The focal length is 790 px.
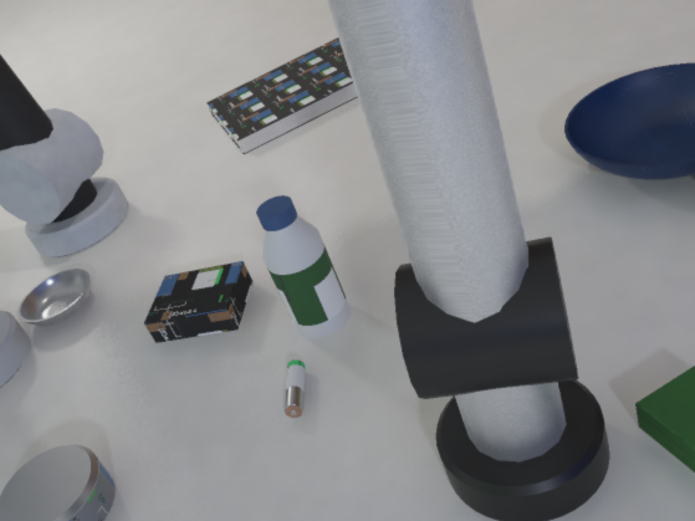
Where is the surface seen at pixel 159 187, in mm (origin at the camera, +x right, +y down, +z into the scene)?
(-239, -93, 1001)

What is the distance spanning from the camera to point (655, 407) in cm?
48.9

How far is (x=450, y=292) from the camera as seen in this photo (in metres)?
0.405

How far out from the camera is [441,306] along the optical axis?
41.5 centimetres

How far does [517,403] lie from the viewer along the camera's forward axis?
44.5cm

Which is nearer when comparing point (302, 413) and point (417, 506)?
point (417, 506)

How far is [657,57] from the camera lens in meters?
0.862

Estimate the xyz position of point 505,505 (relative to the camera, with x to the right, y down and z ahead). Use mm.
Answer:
(92, 143, 469)

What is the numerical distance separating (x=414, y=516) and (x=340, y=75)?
67.3cm

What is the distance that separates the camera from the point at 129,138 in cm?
116.3

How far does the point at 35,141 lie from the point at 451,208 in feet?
2.151

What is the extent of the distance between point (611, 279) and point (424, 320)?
26.1 centimetres

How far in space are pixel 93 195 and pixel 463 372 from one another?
660 mm

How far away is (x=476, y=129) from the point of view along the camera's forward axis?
0.359 metres

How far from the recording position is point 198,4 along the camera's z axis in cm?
161.6

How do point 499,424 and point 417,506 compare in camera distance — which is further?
point 417,506
